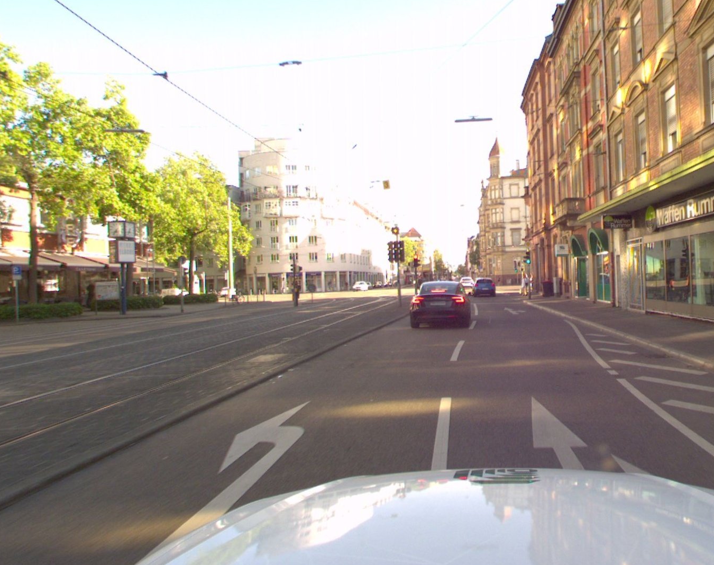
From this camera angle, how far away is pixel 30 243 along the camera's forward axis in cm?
3312

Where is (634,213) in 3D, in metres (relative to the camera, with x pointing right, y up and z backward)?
(9.98, 2.45, -16.63)

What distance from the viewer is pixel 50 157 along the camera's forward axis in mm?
31037

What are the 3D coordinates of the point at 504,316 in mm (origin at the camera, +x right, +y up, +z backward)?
(5895, -1331, -19494)

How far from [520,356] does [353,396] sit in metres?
3.93

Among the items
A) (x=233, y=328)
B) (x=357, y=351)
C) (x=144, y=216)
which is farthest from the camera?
(x=144, y=216)

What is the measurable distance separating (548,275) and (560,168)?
8287 millimetres

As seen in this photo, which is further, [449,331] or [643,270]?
[643,270]

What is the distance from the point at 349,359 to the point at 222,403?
10.9 ft

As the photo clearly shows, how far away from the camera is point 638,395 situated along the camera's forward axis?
19.0 feet

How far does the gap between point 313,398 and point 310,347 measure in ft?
15.7

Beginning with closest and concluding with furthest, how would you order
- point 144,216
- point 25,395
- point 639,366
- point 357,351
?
point 639,366
point 25,395
point 357,351
point 144,216

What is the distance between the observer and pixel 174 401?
719cm

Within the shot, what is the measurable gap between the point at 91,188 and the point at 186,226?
13.4m

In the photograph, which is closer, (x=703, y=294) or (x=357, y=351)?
(x=357, y=351)

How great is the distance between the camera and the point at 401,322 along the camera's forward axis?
1827 cm

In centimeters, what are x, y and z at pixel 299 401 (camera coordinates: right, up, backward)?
(-62, -148, -691)

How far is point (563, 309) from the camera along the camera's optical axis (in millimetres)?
20525

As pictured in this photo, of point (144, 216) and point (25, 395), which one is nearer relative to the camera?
point (25, 395)

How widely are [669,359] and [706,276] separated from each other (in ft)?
19.5

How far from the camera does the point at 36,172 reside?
33340 mm

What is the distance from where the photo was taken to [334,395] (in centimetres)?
716

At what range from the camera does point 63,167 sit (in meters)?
33.0
